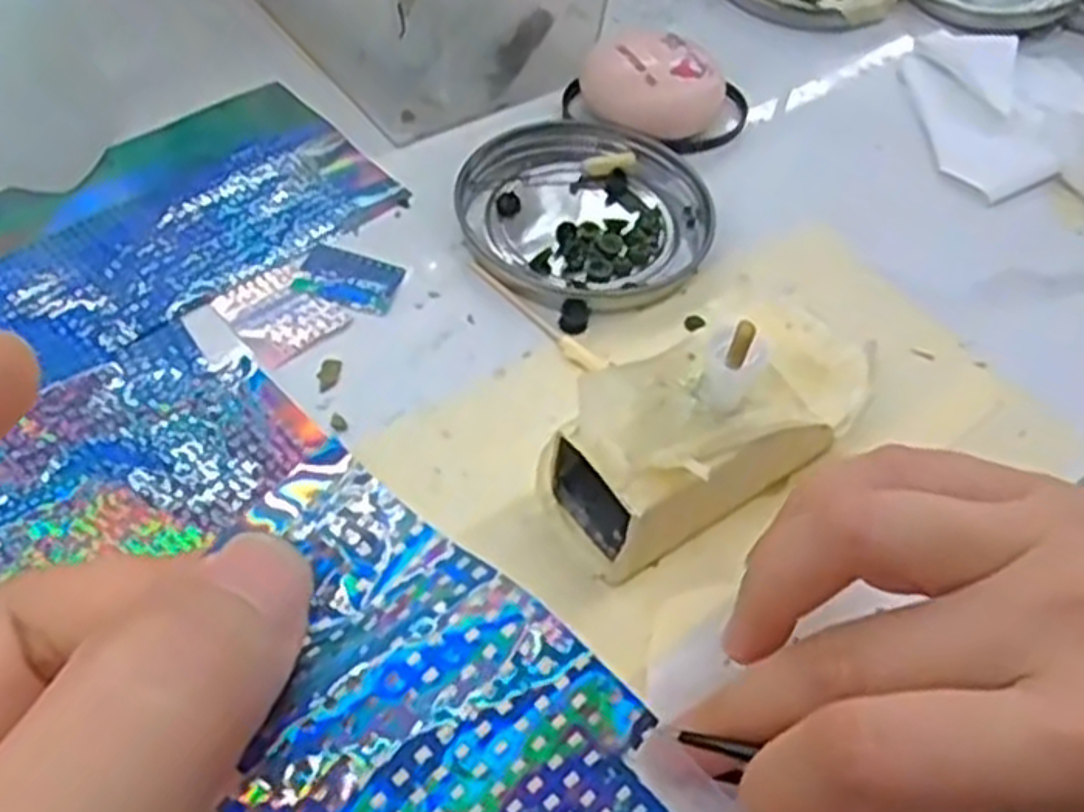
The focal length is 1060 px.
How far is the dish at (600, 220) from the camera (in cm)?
33.4
